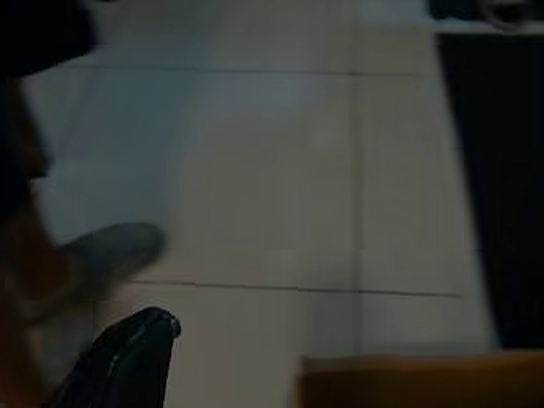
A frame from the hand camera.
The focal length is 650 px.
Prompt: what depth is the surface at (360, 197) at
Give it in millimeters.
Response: 1112 millimeters

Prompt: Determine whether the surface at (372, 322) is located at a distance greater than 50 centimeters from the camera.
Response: yes

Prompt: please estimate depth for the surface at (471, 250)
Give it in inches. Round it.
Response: 40 inches

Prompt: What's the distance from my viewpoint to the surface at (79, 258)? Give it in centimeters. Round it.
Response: 96 centimeters

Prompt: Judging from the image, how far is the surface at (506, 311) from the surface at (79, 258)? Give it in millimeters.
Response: 635 millimeters

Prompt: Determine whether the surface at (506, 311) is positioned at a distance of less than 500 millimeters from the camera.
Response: no

